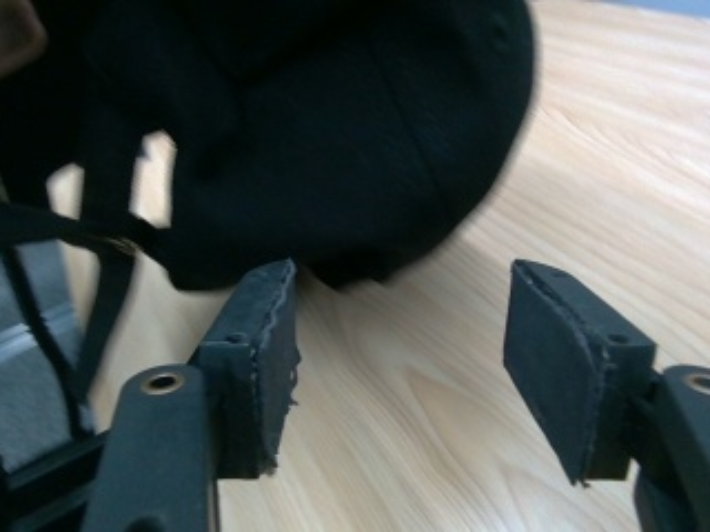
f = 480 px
- What's the distance from my viewpoint to the point at (493,493)? Use centimeters. Format: JSON
- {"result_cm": 16.9}
- How far is the point at (451,431) from where the picture was taken? Use centimeters. Format: JSON
- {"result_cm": 18.8}
- Depth estimate for the point at (613,400), please. Use centimeters. Format: JSON
- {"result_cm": 7.4}
- So which is further, the point at (637,23) or the point at (551,242)? Format: JSON
- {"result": "point at (637,23)"}
